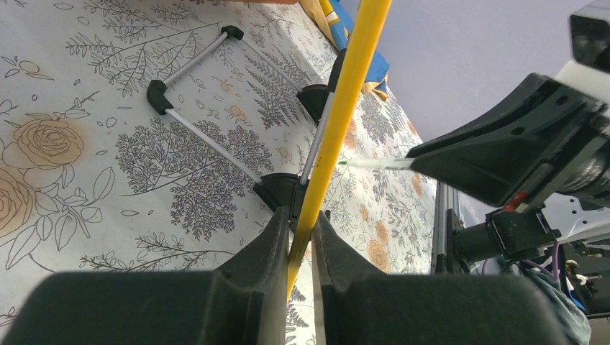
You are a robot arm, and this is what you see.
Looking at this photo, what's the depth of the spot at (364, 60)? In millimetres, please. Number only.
81
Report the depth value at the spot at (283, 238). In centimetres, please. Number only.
10.6
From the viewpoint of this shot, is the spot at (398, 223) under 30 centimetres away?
No
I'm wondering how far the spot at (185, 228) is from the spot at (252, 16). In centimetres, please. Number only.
29.9
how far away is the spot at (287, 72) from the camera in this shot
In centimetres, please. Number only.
39.3
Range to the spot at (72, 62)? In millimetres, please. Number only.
190
